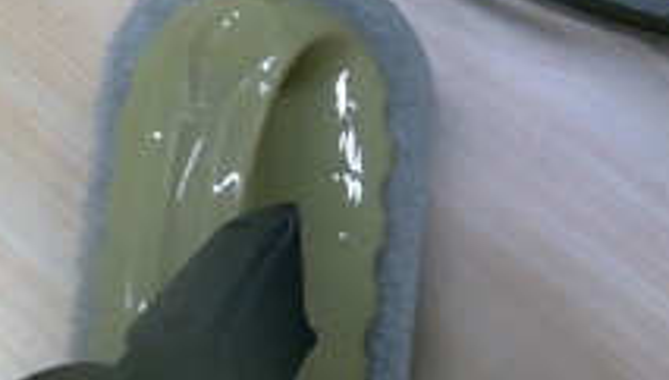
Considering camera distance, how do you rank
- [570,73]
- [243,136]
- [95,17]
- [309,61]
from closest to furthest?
1. [243,136]
2. [309,61]
3. [570,73]
4. [95,17]

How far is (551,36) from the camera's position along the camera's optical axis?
174 millimetres

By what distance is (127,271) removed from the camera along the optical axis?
134mm

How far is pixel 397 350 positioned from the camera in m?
0.155

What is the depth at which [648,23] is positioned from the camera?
0.162 m

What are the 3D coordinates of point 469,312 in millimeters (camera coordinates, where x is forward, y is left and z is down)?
(176, -36, 32)

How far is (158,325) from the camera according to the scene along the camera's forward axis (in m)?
0.076

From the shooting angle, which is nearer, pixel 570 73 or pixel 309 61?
pixel 309 61

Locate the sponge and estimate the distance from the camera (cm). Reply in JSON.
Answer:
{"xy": [343, 183], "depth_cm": 15.3}

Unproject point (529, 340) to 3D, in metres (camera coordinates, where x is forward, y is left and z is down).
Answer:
(0.173, -0.051, 0.040)

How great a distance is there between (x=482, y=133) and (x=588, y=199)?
3.3 centimetres

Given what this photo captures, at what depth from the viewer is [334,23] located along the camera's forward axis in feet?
0.490

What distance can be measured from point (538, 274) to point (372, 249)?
0.049 m

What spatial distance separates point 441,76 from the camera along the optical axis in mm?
179

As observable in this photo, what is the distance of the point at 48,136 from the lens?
19.7 centimetres

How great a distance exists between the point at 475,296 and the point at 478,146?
40 millimetres
